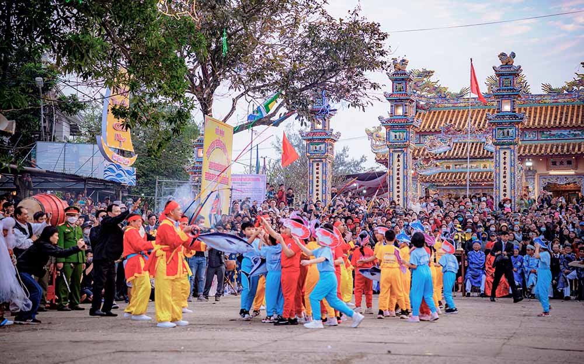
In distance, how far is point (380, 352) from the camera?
766cm

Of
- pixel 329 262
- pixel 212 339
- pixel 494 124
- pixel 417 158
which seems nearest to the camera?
pixel 212 339

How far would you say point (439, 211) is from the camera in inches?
941

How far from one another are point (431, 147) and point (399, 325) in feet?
65.7

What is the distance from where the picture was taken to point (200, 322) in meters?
10.9

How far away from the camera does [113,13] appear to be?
1129cm

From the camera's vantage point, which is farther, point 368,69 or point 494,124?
point 494,124

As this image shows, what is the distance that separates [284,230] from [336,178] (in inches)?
1481

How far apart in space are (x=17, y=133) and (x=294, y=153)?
428 inches

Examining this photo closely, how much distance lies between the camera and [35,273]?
34.1ft

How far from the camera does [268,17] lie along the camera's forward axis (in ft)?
60.3

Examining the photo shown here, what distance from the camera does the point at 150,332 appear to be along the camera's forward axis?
30.8 feet

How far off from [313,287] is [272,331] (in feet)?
3.57

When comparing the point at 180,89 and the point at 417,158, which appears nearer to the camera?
the point at 180,89

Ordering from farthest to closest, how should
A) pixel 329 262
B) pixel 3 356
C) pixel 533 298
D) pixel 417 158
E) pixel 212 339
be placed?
pixel 417 158
pixel 533 298
pixel 329 262
pixel 212 339
pixel 3 356

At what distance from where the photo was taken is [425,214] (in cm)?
2312

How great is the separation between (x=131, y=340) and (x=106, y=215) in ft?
13.3

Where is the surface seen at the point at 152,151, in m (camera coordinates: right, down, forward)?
(-2.72, -0.61, 13.16)

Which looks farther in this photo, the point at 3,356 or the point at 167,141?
the point at 167,141

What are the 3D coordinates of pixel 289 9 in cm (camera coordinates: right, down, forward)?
(-6, -481, 1881)

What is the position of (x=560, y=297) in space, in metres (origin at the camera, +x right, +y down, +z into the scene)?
(7.91, 3.41, 19.84)

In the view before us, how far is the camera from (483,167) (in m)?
32.9

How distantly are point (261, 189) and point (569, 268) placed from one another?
32.1ft
